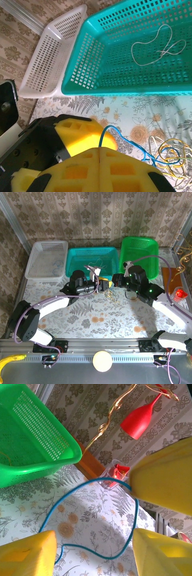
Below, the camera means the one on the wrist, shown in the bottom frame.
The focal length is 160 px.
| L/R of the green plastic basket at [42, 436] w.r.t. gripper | Left. |
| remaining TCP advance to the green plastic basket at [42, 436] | 41.2 cm. |
